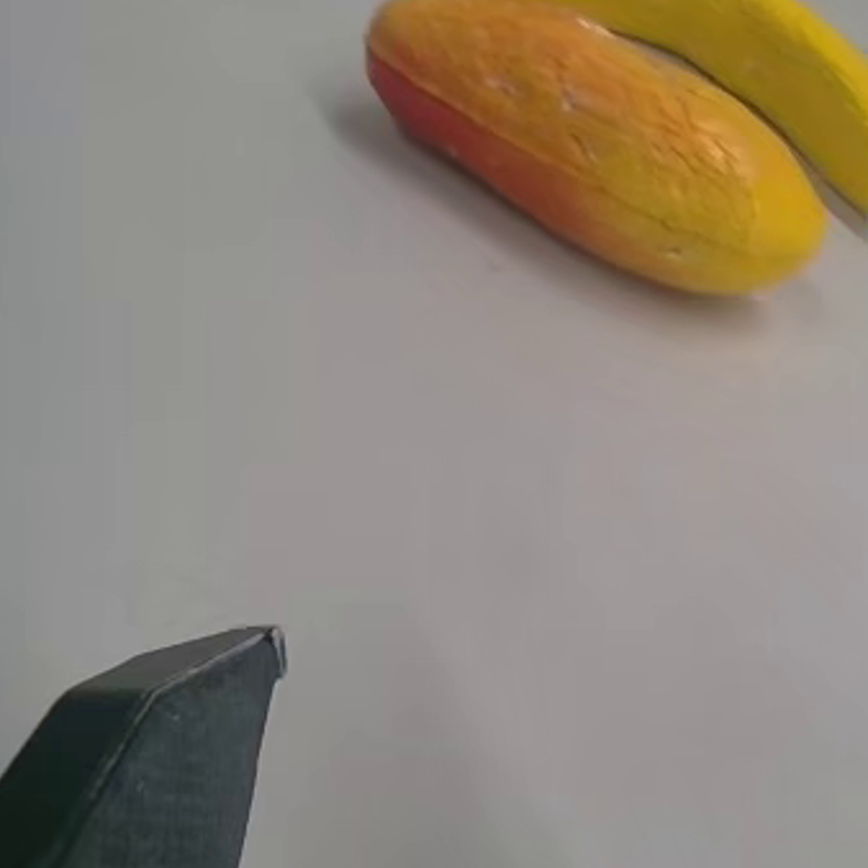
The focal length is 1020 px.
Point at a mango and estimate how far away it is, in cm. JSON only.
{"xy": [607, 139], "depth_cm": 22.1}
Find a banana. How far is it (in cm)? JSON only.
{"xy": [733, 24], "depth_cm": 30.1}
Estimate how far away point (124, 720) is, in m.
0.069
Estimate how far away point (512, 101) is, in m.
0.225
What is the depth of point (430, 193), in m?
0.257
